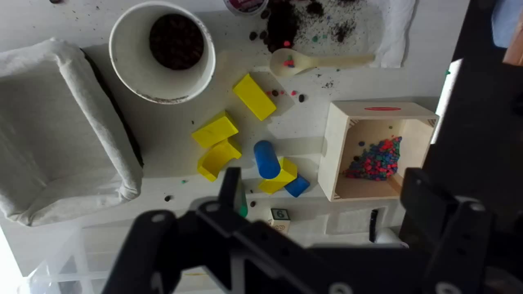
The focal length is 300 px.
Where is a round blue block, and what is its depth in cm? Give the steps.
Pixel: (266, 157)
Opposite edges: (256, 162), (276, 156)
Size in the image = sqrt((276 - 256)**2 + (162 - 156)**2) = 21 px
Actual size ~ 2.7 cm
Distance = focal length * actual size / size in the image = 300 * 2.7 / 21 = 38.6 cm
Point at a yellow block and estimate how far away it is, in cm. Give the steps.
Pixel: (251, 94)
Opposite edges: (240, 81), (269, 115)
Size in the image = sqrt((269 - 240)**2 + (115 - 81)**2) = 45 px
Actual size ~ 6.0 cm
Distance = focal length * actual size / size in the image = 300 * 6.0 / 45 = 40.0 cm
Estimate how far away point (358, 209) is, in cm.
52.8
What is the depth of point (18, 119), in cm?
35.5
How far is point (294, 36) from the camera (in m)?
0.379
